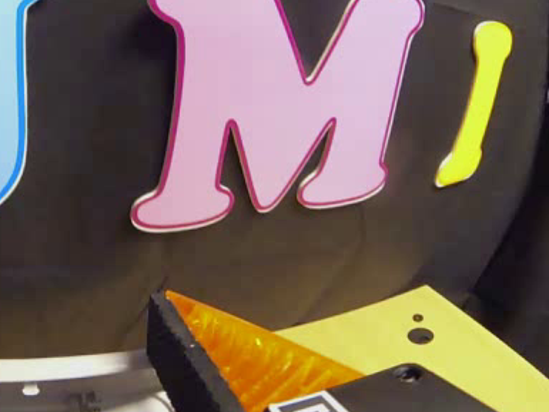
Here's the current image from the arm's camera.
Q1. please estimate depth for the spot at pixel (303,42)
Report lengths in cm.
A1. The camera is 45 cm from the spot at pixel (303,42).

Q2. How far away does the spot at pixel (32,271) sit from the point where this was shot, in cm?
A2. 45 cm or so.

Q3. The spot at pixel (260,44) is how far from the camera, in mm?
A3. I'd say 421 mm.

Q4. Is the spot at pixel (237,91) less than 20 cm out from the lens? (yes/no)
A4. No

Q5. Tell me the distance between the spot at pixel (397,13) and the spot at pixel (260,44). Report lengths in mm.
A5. About 199 mm apart.

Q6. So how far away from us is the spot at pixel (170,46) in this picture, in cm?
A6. About 38 cm from the camera.

